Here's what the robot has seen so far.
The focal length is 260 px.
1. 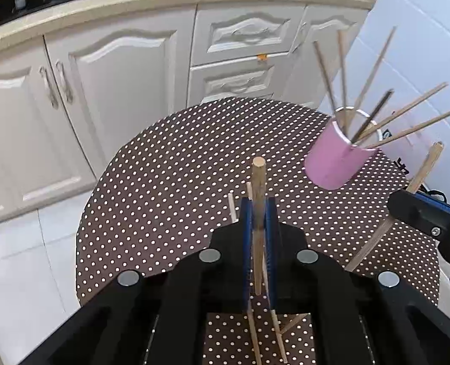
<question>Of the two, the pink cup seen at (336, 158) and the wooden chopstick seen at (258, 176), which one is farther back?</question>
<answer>the pink cup</answer>
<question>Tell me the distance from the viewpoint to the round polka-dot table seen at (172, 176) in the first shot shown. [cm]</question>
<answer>36.0 cm</answer>
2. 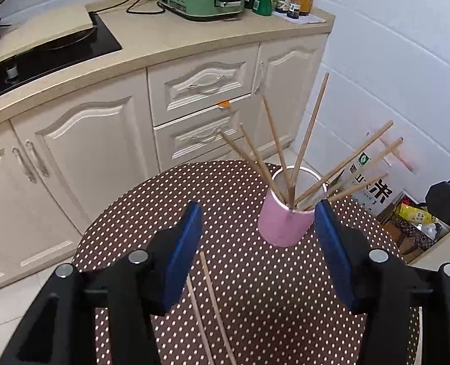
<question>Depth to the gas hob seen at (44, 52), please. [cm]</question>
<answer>56.3 cm</answer>
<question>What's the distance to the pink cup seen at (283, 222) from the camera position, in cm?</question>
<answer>34.0 cm</answer>
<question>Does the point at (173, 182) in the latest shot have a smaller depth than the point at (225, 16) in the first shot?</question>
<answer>yes</answer>
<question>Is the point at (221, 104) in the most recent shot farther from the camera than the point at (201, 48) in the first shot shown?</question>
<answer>yes</answer>
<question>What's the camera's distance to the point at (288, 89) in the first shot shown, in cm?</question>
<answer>109.3 cm</answer>
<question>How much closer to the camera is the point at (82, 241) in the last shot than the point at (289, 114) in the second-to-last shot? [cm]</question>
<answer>8.1 cm</answer>
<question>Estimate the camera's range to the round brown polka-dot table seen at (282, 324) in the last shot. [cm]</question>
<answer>32.0 cm</answer>
